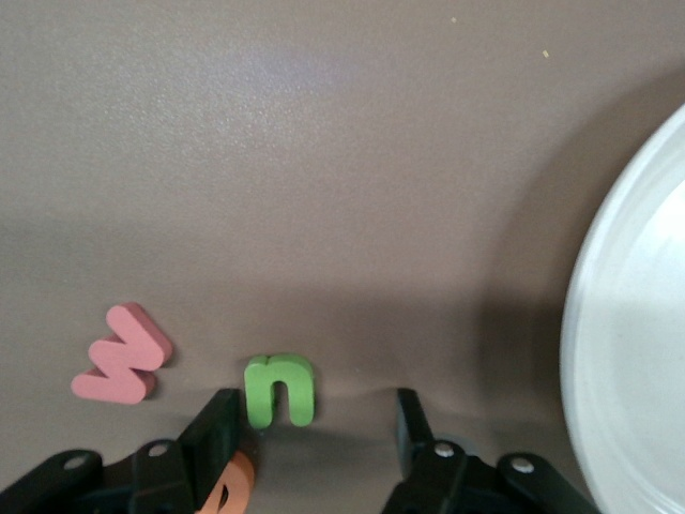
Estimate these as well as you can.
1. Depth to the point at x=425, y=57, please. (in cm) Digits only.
14.0
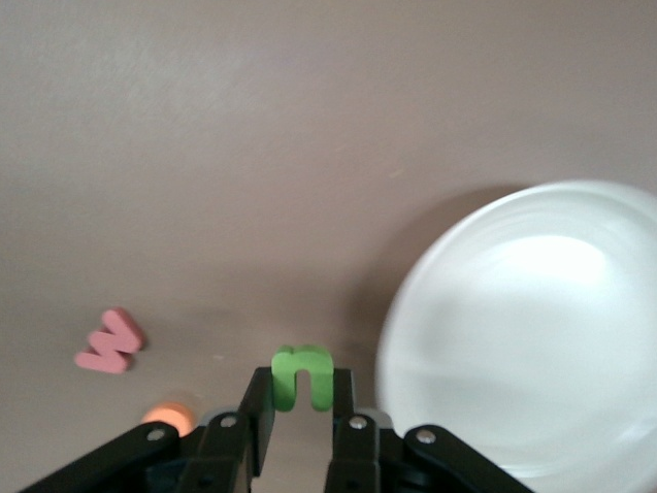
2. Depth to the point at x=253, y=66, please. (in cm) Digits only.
20.5
